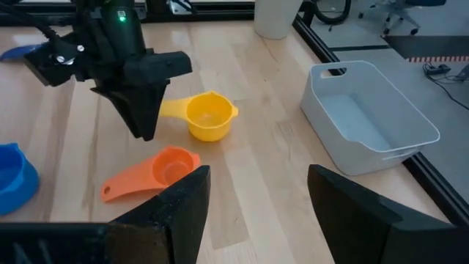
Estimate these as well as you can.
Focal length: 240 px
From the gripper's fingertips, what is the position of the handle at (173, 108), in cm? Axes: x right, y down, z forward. -10.8, -5.9, 26.1
